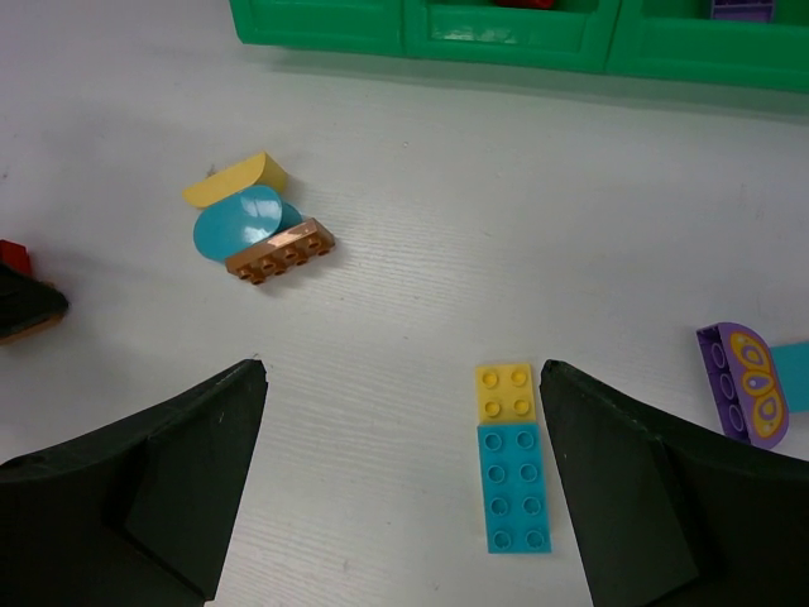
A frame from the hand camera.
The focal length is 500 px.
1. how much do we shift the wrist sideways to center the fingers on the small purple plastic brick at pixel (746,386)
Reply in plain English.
Roughly 6.5 inches right.
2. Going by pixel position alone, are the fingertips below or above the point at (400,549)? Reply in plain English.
The fingertips appear above the point at (400,549) in the picture.
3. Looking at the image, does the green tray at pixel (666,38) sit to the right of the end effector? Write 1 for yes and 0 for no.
1
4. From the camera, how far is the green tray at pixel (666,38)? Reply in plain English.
The depth is 10.3 inches.
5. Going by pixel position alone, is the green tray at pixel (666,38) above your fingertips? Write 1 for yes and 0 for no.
1.
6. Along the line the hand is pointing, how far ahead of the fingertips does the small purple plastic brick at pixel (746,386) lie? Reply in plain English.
1.7 inches in the pointing direction.
